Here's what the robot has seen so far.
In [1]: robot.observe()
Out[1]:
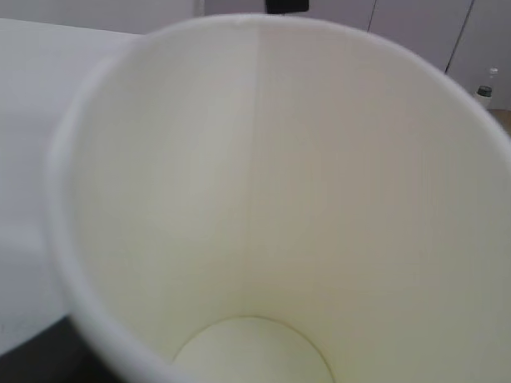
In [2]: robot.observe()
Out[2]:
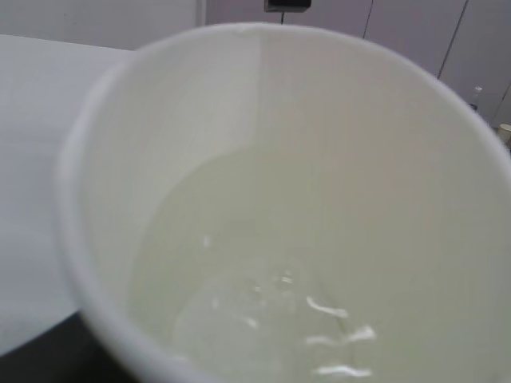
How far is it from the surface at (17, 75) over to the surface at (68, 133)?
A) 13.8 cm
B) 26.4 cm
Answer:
A) 13.8 cm
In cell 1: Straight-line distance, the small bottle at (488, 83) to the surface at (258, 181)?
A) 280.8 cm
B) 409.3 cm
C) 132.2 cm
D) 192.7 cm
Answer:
C) 132.2 cm
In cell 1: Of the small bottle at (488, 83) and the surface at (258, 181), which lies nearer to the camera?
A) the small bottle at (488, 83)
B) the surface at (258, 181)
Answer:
B) the surface at (258, 181)
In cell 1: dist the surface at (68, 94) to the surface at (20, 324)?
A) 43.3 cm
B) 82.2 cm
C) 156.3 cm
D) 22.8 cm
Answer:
D) 22.8 cm
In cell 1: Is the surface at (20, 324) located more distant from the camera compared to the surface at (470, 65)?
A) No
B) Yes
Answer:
A) No
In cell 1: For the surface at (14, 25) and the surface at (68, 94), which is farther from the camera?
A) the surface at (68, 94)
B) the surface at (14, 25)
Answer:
B) the surface at (14, 25)
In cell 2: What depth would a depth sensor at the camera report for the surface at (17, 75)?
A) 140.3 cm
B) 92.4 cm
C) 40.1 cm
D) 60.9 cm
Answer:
C) 40.1 cm
